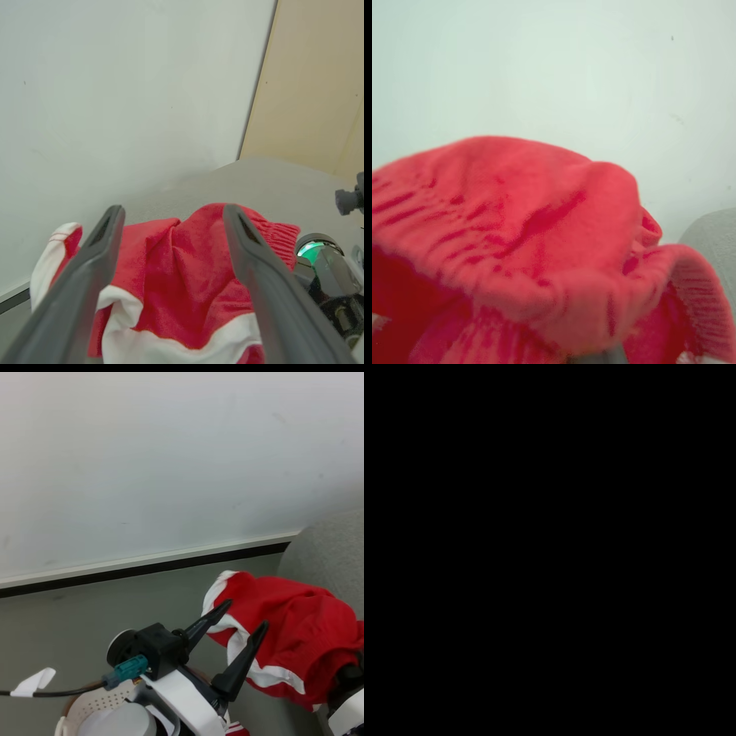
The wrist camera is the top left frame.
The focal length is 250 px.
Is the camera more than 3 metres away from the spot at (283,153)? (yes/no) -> No.
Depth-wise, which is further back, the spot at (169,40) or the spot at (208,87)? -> spot at (208,87)
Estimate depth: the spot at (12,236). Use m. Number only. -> 0.591
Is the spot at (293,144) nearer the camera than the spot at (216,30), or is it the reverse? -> spot at (216,30)
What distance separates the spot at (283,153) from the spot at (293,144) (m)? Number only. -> 0.069
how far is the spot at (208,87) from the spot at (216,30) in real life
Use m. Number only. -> 0.228
